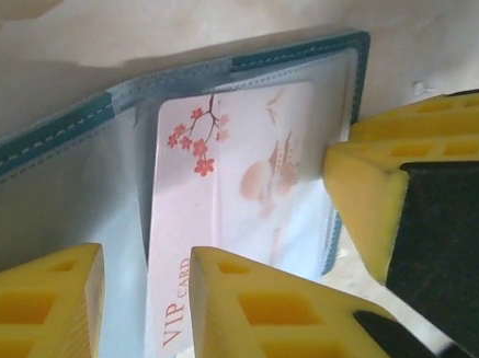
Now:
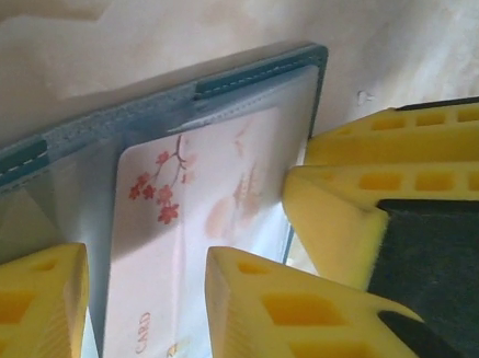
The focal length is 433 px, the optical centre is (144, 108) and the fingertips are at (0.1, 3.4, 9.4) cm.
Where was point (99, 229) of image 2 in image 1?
[143, 176]
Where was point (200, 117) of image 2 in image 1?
[232, 82]
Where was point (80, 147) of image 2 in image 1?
[132, 104]
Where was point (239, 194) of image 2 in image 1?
[275, 161]
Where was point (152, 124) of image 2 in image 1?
[190, 87]
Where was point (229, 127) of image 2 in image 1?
[261, 94]
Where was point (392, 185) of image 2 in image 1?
[421, 152]
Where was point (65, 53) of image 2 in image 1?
[117, 23]
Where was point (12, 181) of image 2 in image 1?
[71, 138]
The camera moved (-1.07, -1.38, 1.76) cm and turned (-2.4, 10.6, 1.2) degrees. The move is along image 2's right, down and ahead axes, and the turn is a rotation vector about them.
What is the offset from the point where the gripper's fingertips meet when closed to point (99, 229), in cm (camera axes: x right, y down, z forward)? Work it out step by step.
Same point in image 1: (143, 176)
Lens distortion: small
Corrected for the turn = (143, 176) rotated by (2.4, -10.6, -1.2) degrees = (63, 159)
Disparity in y = 159 - 229 = -70 px
Pixels from centre = 159 - 108 = 51 px
Depth = (focal length * move down - pixels from centre * move ahead) / disparity = (433 * (-1.38) - 51 * 1.76) / (-70) = (-597.54 - 89.76) / (-70) = -687.3 / (-70) = 9.8 cm
Right of the camera = (x - centre x) * depth / focal length = (99 - 144) * 9.8 / 433 = -1.0 cm
Down from the camera = (y - centre y) * depth / focal length = (229 - 108) * 9.8 / 433 = 2.7 cm
From the fingertips = (right, down, depth) - fingertips = (-1.0, 2.7, 9.8) - (0.1, 3.4, 9.4) = (-1.1, -0.7, 0.4) cm
Between the fingers? maybe
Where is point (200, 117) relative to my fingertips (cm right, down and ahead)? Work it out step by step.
Same point in image 1: (232, 82)
Lens distortion: small
Corrected for the turn = (232, 82) rotated by (2.4, -10.6, -1.2) degrees = (150, 63)
Disparity in y = 63 - 117 = -54 px
Pixels from centre = 63 - 108 = -45 px
Depth = (focal length * move down - pixels from centre * move ahead) / disparity = (433 * (-1.38) - (-45) * 1.76) / (-54) = (-597.54 - (-79.2)) / (-54) = -518.34 / (-54) = 9.6 cm
Right of the camera = (x - centre x) * depth / focal length = (200 - 144) * 9.6 / 433 = 1.2 cm
Down from the camera = (y - centre y) * depth / focal length = (117 - 108) * 9.6 / 433 = 0.2 cm
From the fingertips = (right, down, depth) - fingertips = (1.2, 0.2, 9.6) - (0.1, 3.4, 9.4) = (1.1, -3.2, 0.2) cm
Between the fingers? no
